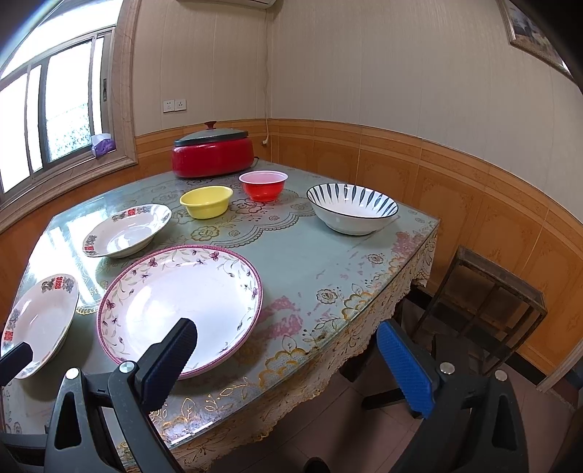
Input: In a largest-first ranking, would it be wrong to place the red lidded cooker at x=213, y=153 ahead of the red bowl at x=263, y=185?
Output: No.
Input: If a slot were just wide enough for the red lidded cooker at x=213, y=153 to pass through, could the red bowl at x=263, y=185 pass through it too?
Output: Yes.
Input: To spot the large floral plate at x=180, y=306 near the beginning of an edge-to-edge sweep of the photo, should the sweep begin at the left or right edge?
Output: Left.
